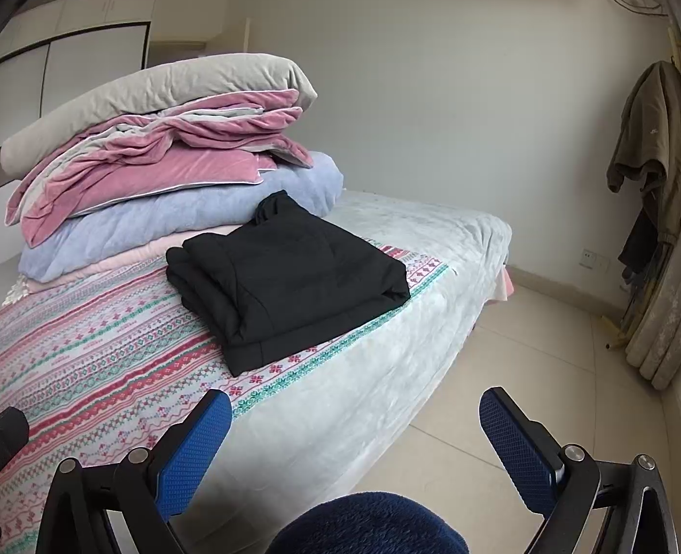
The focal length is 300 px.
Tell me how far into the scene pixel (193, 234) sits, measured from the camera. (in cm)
65.3 cm
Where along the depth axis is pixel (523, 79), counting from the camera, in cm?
128.4 cm
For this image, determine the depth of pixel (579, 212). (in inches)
53.6 in
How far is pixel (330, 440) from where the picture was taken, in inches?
13.2 in
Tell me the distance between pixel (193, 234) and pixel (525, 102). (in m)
1.871 m
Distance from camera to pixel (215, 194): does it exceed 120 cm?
no
